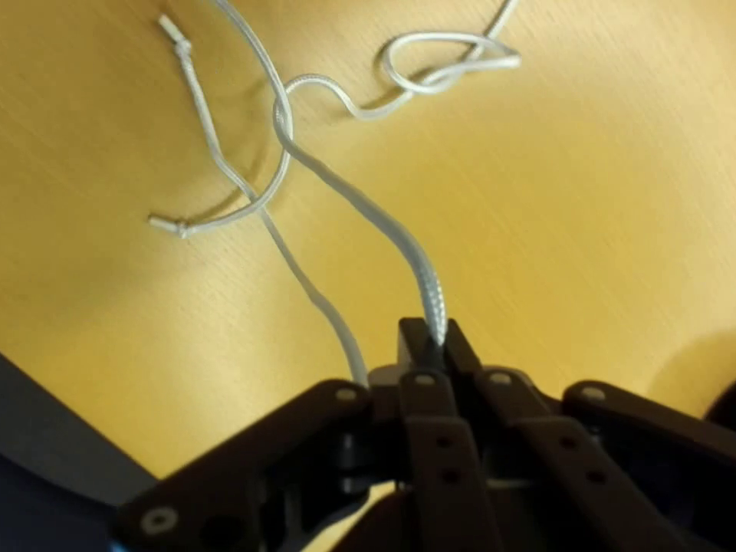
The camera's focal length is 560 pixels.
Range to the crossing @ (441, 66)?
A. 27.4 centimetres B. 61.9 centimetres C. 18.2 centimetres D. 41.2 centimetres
D
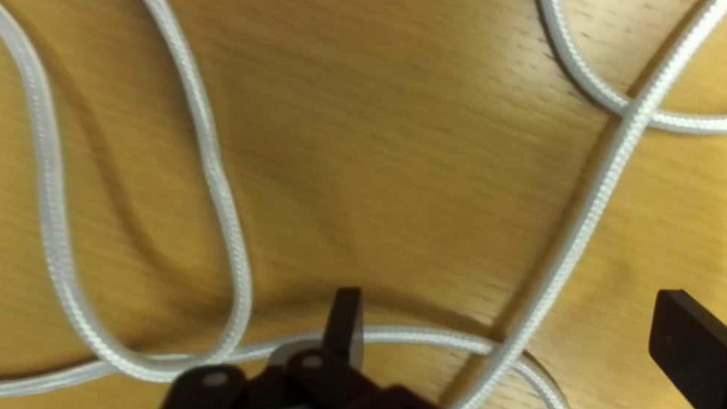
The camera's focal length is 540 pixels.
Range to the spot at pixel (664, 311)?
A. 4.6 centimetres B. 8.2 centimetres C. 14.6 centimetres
C
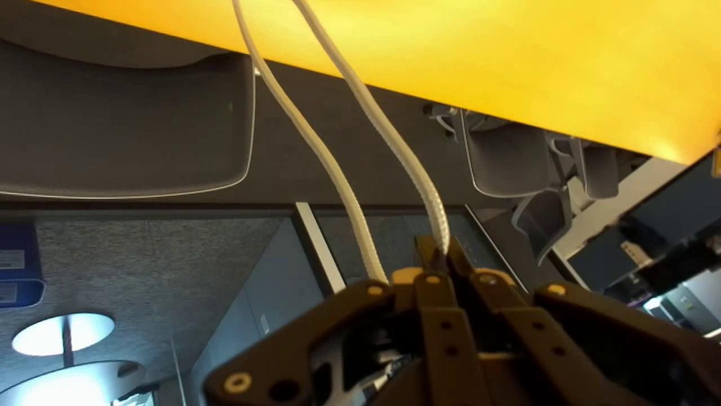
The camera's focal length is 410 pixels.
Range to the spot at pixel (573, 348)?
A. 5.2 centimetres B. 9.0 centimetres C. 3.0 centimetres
B
